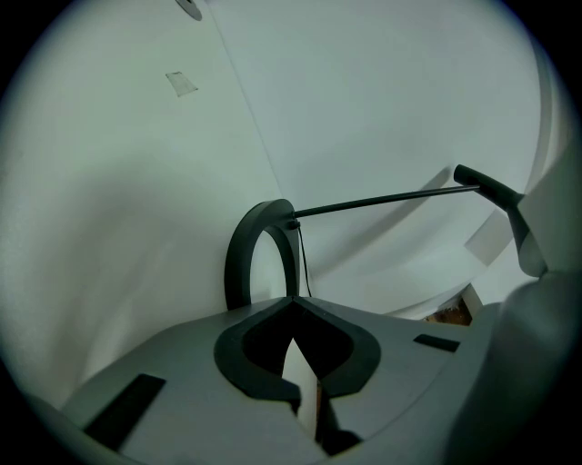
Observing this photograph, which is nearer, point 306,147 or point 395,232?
point 306,147

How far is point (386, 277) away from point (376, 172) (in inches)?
14.07

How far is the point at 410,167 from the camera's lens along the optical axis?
21.2 cm

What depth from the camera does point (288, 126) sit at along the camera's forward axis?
0.616ft

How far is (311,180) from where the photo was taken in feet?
0.805

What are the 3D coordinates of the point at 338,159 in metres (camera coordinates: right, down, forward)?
(0.085, -0.126, 0.218)

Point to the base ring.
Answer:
(238,258)

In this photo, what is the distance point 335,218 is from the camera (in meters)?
0.291

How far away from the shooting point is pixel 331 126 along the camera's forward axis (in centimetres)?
18.4

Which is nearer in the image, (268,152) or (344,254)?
(268,152)

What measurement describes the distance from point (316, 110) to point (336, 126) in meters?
0.042

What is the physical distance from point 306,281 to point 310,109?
15.31 inches

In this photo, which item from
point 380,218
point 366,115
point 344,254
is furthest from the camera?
point 344,254

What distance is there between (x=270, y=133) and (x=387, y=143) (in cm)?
20.8

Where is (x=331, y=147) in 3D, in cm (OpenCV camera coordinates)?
(6.9, -14.1, 20.6)

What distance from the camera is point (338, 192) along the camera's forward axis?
0.258m

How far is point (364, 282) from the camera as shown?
0.406 metres

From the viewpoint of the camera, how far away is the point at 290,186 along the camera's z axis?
25.5cm
